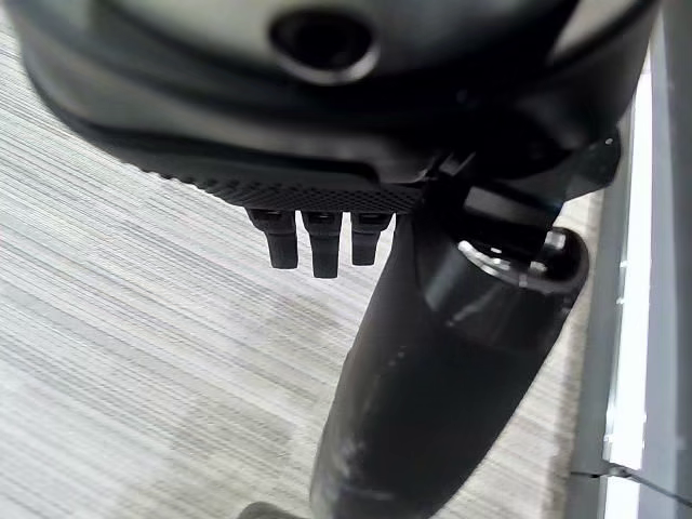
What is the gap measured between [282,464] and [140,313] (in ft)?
1.104

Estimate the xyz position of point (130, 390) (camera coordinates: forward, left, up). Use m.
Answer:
(0.501, 0.351, -0.182)

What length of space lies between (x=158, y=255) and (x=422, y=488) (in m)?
0.633

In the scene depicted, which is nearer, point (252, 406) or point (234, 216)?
point (252, 406)

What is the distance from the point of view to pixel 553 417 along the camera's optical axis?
633 mm

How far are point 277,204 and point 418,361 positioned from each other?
0.052 meters

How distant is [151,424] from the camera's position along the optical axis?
0.490 m

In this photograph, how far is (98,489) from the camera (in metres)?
0.447

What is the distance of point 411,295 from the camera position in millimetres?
69

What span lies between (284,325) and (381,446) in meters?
0.526

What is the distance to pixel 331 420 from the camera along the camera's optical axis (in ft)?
0.335

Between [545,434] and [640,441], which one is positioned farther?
[545,434]

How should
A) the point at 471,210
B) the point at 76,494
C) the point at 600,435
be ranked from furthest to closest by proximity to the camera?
the point at 600,435 → the point at 76,494 → the point at 471,210

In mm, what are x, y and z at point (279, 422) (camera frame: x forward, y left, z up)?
(528, 132, -242)

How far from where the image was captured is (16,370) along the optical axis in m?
0.477

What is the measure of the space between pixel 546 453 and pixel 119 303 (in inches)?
31.14

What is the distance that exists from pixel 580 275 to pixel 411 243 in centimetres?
3.3

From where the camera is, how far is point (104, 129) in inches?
2.12

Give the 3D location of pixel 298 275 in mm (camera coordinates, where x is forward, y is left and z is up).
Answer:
(630, 120, -8)

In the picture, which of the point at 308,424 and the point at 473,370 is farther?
the point at 308,424

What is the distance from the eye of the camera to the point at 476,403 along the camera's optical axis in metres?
0.072

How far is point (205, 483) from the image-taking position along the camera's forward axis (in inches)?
18.74

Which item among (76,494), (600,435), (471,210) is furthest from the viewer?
(600,435)
